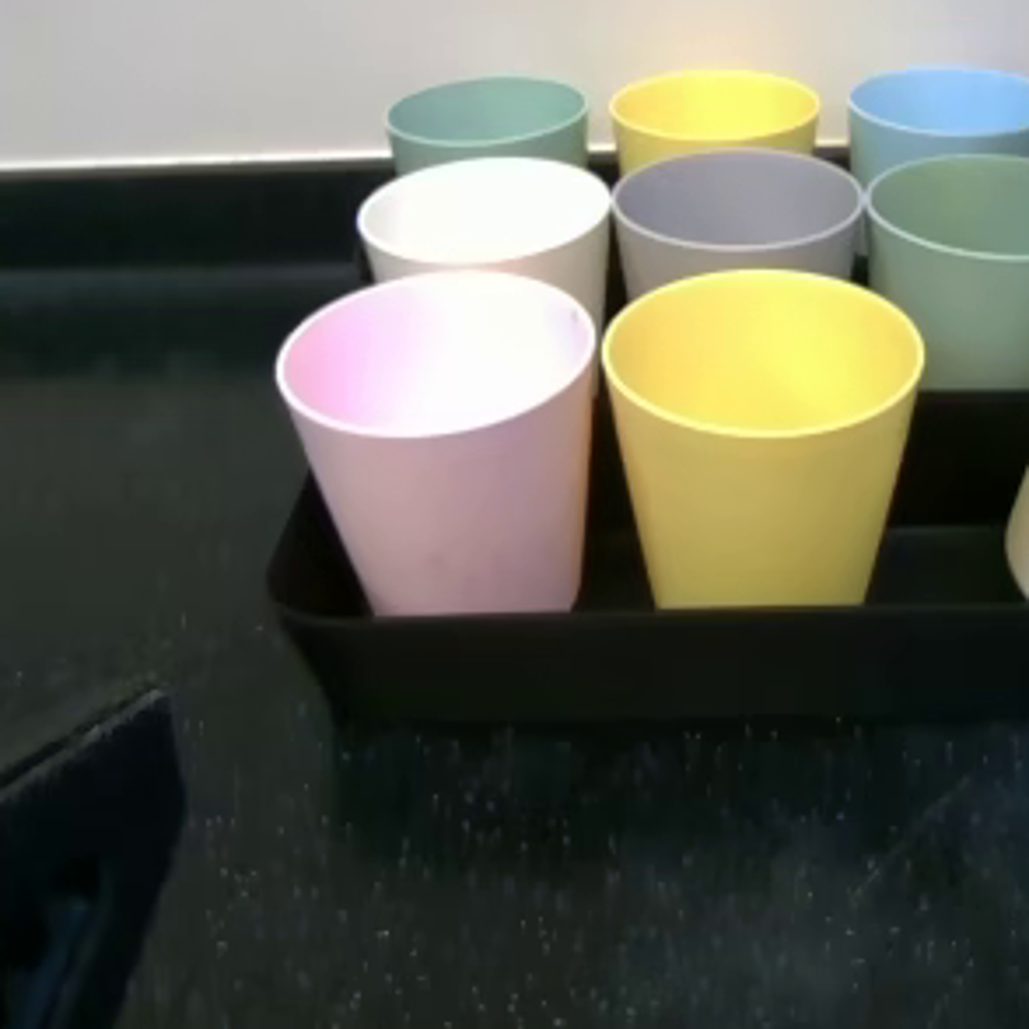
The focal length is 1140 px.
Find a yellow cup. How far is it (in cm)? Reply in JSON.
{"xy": [764, 362], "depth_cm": 33.7}
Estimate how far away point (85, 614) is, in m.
0.35
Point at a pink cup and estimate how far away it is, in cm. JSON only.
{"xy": [439, 372], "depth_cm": 33.0}
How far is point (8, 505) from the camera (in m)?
0.40
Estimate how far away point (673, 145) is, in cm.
42.9
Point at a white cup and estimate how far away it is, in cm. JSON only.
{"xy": [484, 211], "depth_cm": 39.7}
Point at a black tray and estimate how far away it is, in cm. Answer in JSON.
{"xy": [943, 649], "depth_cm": 28.6}
